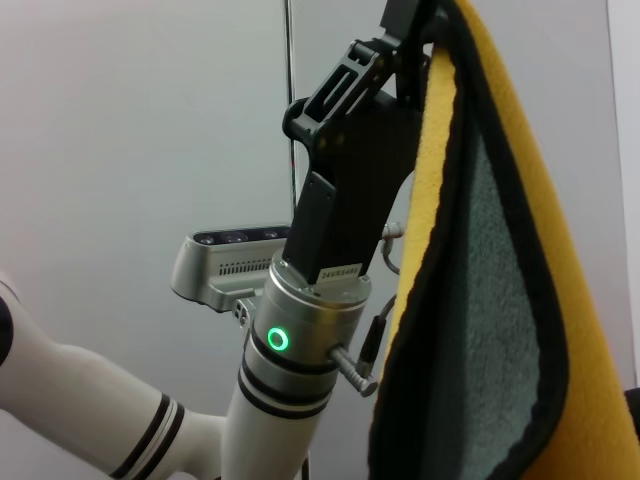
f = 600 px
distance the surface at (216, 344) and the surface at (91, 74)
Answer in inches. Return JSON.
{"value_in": 12.8}
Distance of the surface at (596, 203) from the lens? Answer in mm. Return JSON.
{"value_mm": 717}
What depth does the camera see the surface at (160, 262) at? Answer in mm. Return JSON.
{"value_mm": 655}
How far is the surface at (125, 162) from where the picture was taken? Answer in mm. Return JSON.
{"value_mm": 663}
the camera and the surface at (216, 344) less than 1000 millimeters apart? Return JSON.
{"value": true}
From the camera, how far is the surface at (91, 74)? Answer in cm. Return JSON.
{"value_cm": 67.1}
